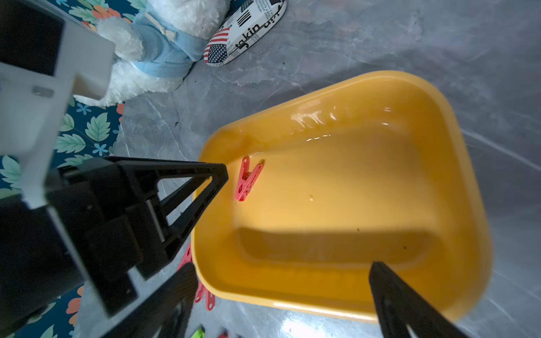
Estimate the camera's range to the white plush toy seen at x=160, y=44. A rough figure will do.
By my estimate, the white plush toy seen at x=160, y=44 is 30 centimetres from the camera.
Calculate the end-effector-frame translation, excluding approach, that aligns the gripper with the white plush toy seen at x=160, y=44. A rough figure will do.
Centering the claw on the white plush toy seen at x=160, y=44 means moving it 19 centimetres left and 11 centimetres up.
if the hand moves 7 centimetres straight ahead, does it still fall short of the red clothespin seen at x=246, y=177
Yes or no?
yes
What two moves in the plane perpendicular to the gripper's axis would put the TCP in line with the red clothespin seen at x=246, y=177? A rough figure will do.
The sideways and vertical offset from the gripper's axis to the red clothespin seen at x=246, y=177 is 4 centimetres left and 4 centimetres down.
